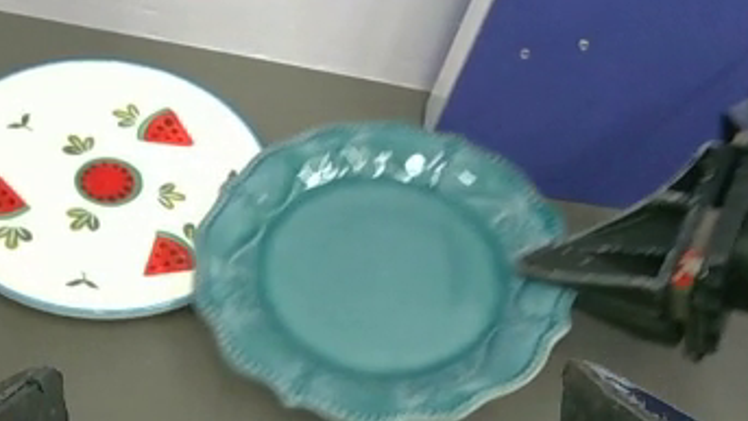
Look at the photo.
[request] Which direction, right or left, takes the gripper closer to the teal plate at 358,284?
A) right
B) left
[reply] A
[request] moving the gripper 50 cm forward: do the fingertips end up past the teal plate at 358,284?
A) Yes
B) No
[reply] A
